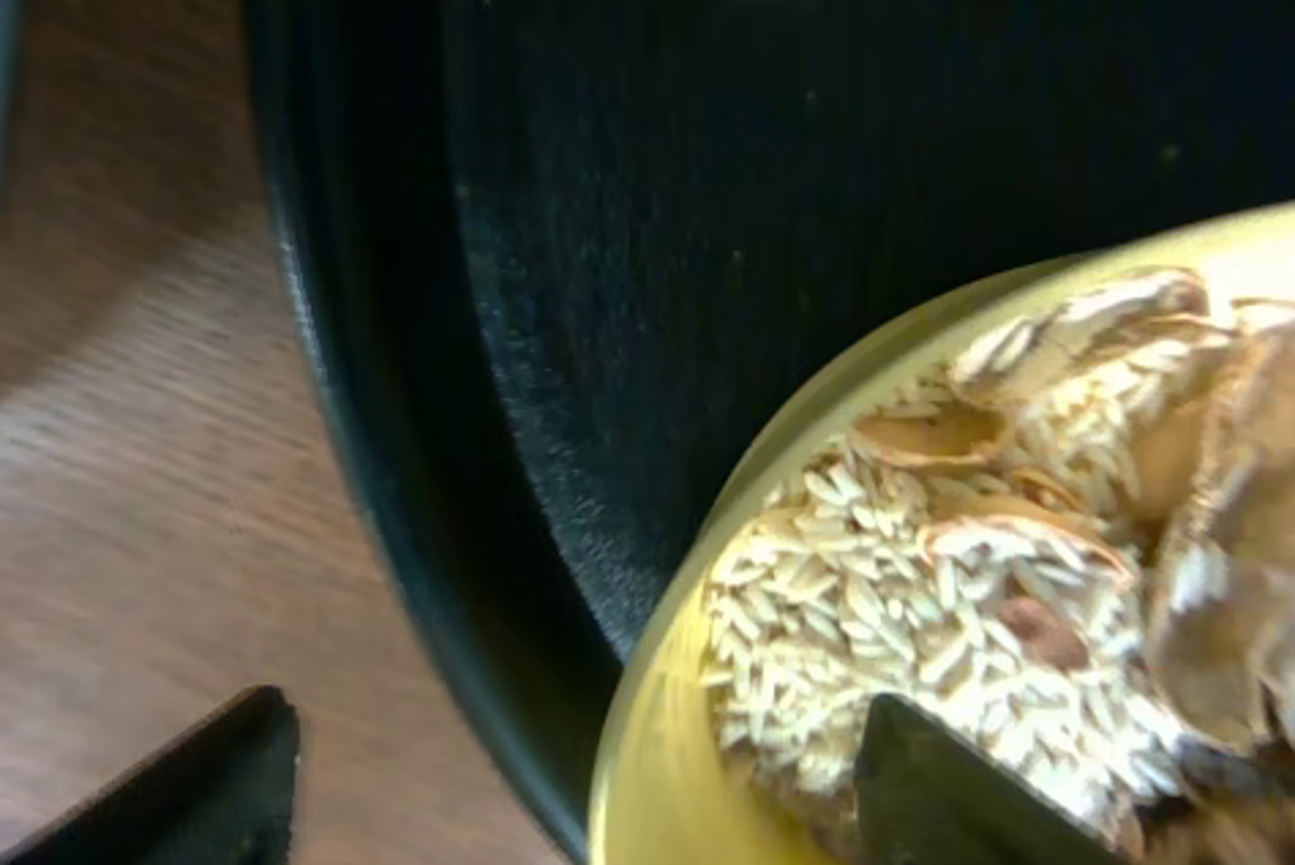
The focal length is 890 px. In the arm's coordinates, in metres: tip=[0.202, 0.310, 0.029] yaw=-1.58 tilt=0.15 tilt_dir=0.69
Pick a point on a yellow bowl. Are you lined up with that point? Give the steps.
Yellow bowl: at (696, 847)
Spot straight below the gripper: (591, 594)
Offset right in the image ≈ 0.014 m
Offset up in the image ≈ -0.017 m
Image right, in the arm's axes = (cos(yaw), sin(yaw)) = (cos(-1.58), sin(-1.58)) = (-0.009, -1.000)
Image up, in the arm's axes = (-sin(yaw), cos(yaw)) = (1.000, -0.009)
Move = offset right × image right + offset up × image up = 0.014 × (-0.009, -1.000) + (-0.017) × (1.000, -0.009) = (-0.017, -0.014) m
New position = tip + move = (0.202, 0.310) + (-0.017, -0.014) = (0.185, 0.296) m
Distance to move = √((-0.017)² + (-0.014)²) = 0.022 m
Lined up (within 0.02 m)? 0.022 ≥ 0.02, so no
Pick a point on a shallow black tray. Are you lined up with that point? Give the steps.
Shallow black tray: at (652, 143)
Spot straight below the gripper: (591, 594)
Offset right in the image ≈ 0.006 m
Offset up in the image ≈ 0.060 m
Image right, in the arm's axes = (cos(yaw), sin(yaw)) = (cos(-1.58), sin(-1.58)) = (-0.009, -1.000)
Image up, in the arm's axes = (-sin(yaw), cos(yaw)) = (1.000, -0.009)
Move = offset right × image right + offset up × image up = 0.006 × (-0.009, -1.000) + 0.060 × (1.000, -0.009) = (0.060, -0.007) m
New position = tip + move = (0.202, 0.310) + (0.060, -0.007) = (0.262, 0.303) m
Distance to move = √(0.060² + (-0.007)²) = 0.060 m
Lined up (within 0.02 m)? 0.060 ≥ 0.02, so no
